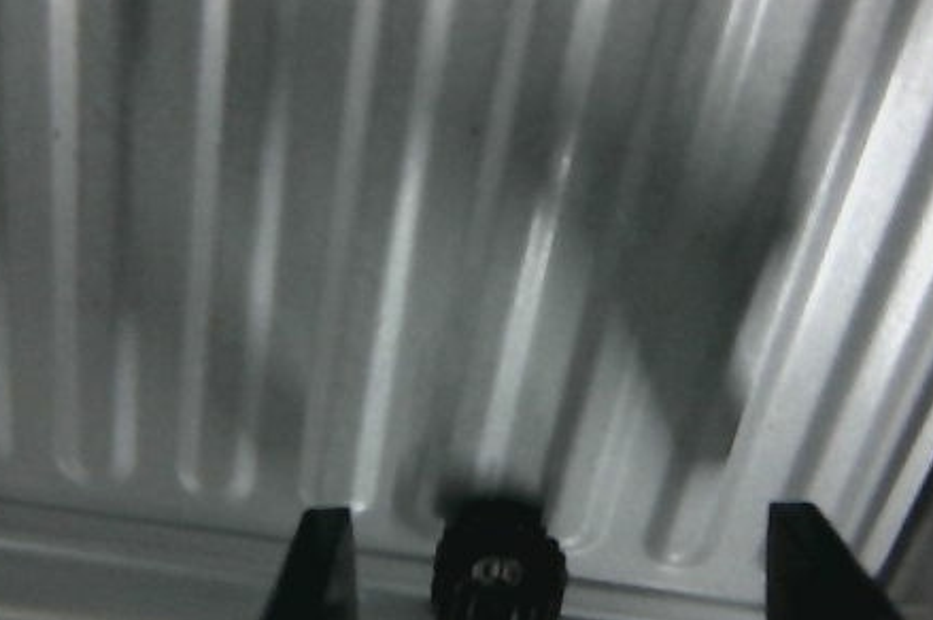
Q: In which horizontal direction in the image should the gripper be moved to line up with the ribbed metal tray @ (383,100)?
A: Left
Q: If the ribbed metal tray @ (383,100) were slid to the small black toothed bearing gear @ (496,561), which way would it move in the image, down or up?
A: Down
